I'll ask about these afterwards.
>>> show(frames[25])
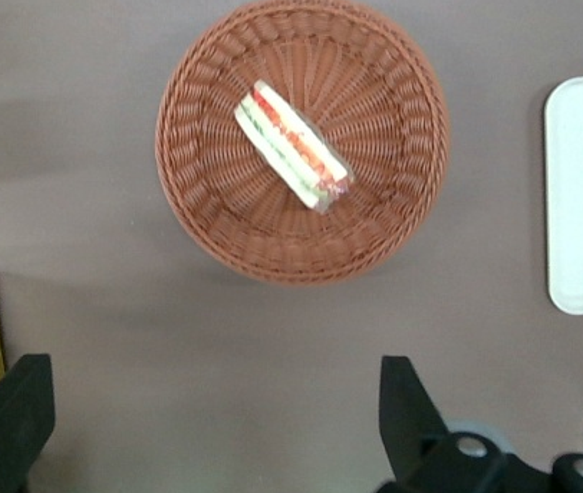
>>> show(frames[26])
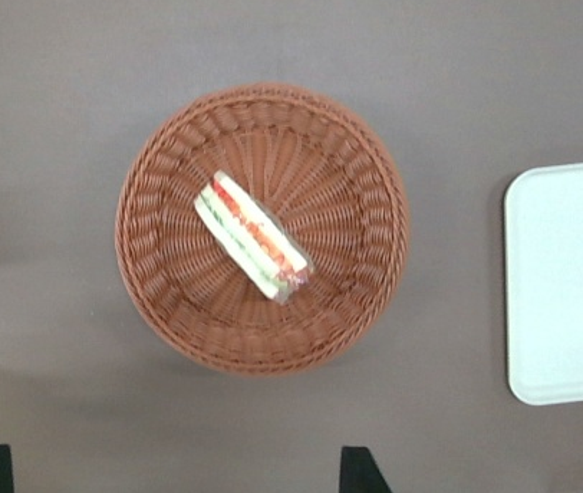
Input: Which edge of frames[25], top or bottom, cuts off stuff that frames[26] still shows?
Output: top
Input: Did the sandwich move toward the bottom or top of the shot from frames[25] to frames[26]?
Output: bottom
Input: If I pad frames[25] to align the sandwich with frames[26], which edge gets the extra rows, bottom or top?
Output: top
